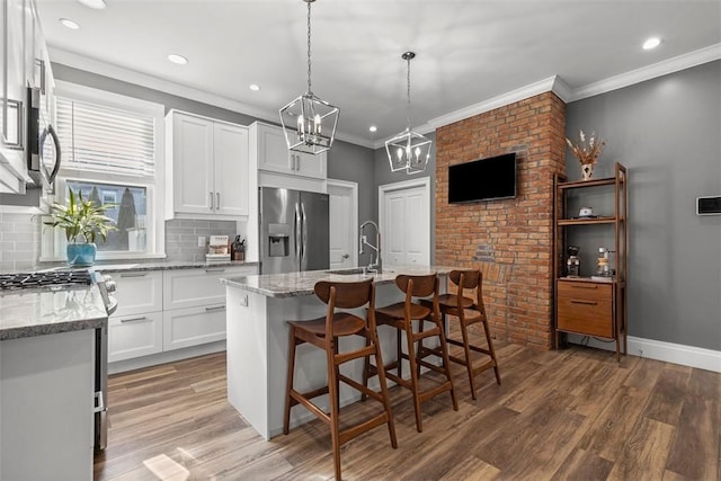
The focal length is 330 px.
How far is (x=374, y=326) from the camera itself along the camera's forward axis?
1.91 metres

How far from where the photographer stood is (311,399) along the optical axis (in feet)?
7.11

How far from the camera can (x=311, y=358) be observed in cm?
215

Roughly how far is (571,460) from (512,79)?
337 cm

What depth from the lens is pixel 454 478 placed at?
1.63 metres

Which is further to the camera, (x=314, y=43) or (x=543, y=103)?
(x=543, y=103)

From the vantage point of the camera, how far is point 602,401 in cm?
239

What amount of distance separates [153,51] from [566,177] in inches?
173

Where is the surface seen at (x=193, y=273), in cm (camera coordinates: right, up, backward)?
(-164, -32, -326)

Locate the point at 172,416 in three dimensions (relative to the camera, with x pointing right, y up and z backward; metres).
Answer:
(-1.23, -1.16, -2.19)

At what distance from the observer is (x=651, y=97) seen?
3264mm

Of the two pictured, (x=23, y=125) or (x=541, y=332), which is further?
(x=541, y=332)

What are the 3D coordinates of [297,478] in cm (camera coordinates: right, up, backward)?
(-31, -117, -163)

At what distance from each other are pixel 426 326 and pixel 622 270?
211cm

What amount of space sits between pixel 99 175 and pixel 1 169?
2.44 meters

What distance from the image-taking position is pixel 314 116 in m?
2.20

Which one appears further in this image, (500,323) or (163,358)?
(500,323)

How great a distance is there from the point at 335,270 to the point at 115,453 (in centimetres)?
176

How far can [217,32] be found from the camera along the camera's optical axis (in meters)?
2.72

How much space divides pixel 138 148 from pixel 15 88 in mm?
2415

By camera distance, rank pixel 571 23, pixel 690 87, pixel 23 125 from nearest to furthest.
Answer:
pixel 23 125
pixel 571 23
pixel 690 87

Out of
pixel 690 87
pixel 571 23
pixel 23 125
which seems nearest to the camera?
pixel 23 125

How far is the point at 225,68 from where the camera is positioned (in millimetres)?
3279
